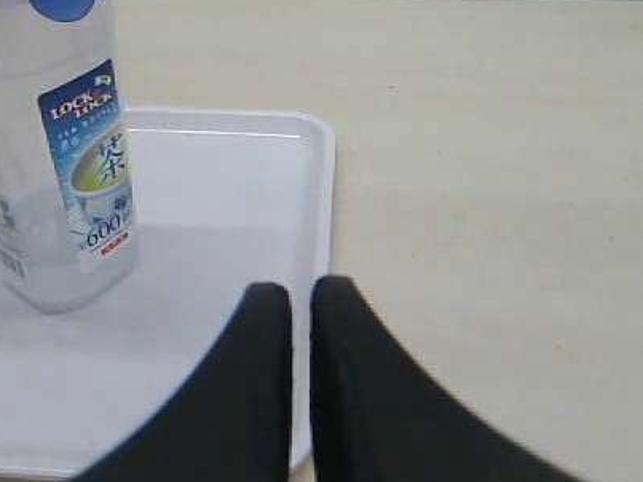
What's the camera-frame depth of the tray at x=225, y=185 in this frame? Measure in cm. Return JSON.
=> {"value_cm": 46.5}
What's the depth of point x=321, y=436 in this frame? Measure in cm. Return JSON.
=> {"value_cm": 10.5}
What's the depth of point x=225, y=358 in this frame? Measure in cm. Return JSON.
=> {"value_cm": 9.1}
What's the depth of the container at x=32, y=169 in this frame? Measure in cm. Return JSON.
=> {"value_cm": 31.1}
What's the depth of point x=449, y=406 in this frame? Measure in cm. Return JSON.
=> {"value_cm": 8.2}
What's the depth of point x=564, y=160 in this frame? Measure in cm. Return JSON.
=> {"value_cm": 49.4}
